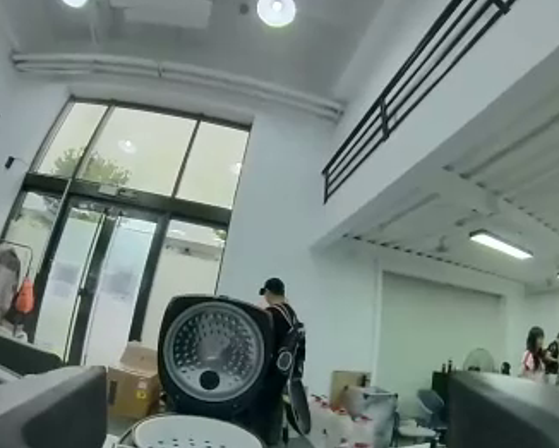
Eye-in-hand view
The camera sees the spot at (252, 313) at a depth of 574 millimetres.
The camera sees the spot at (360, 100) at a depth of 3562 millimetres.
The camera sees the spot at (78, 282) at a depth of 2974 millimetres.
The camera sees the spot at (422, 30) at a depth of 2205 millimetres.
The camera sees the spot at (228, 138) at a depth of 4393 millimetres.
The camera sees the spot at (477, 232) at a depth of 2327 millimetres.
